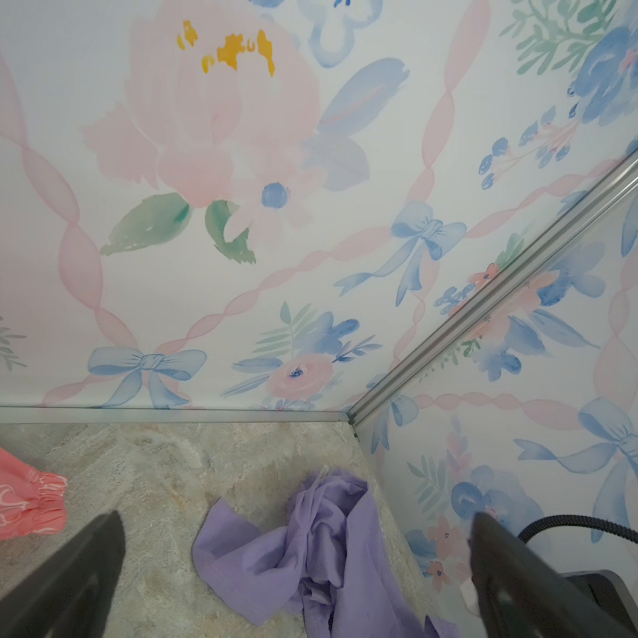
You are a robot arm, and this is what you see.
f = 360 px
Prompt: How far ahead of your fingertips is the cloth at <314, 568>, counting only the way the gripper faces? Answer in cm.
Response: 20.9 centimeters

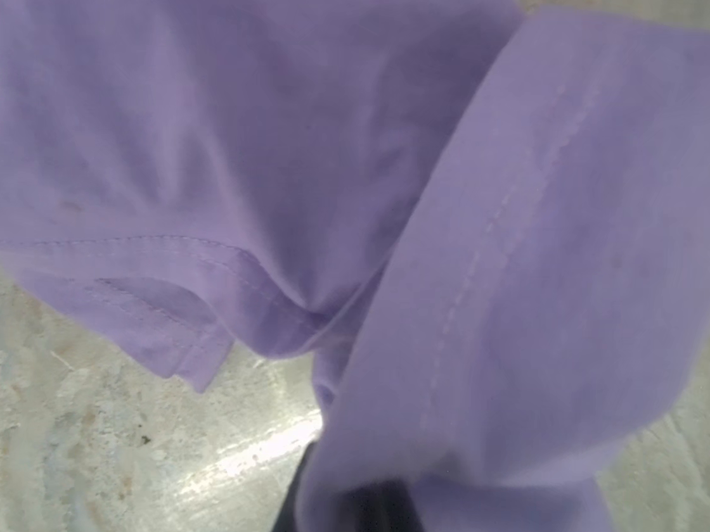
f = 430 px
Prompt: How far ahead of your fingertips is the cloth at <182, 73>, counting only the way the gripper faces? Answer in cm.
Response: 4.6 centimeters

